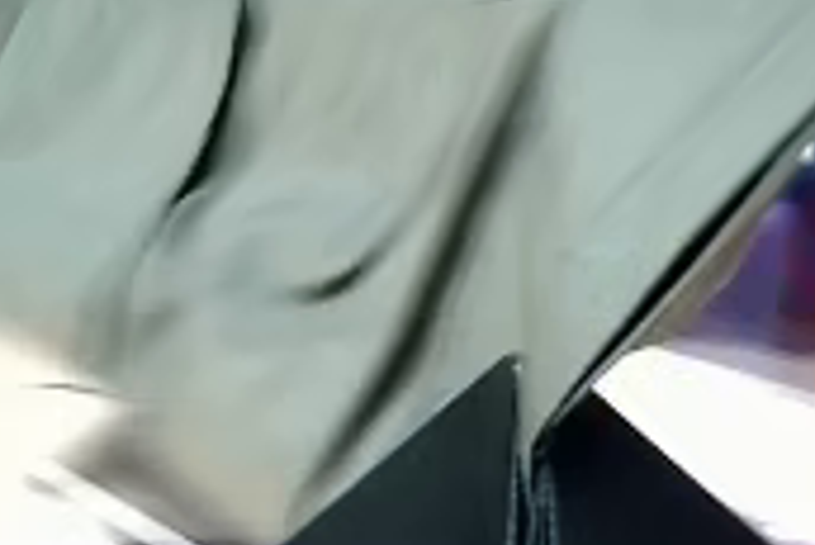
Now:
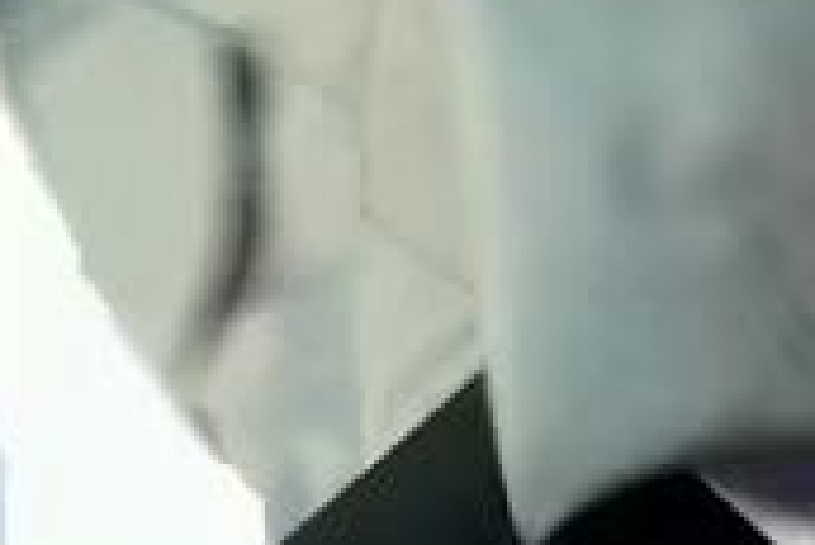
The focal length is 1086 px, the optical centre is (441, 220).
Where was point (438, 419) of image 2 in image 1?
on the gripper
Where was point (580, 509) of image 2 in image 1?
on the gripper
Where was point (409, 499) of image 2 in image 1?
on the gripper
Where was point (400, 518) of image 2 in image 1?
on the gripper
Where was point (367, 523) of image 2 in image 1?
on the gripper
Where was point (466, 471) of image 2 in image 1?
on the gripper
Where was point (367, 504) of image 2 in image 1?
on the gripper
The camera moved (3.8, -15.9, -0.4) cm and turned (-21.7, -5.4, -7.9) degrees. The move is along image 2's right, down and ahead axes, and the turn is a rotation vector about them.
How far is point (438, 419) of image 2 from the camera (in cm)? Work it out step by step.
In image 1: it moves with the camera, so can't triangulate
Depth ≈ 13.8 cm
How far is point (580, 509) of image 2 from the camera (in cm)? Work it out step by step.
In image 1: it moves with the camera, so can't triangulate
Depth ≈ 11.8 cm
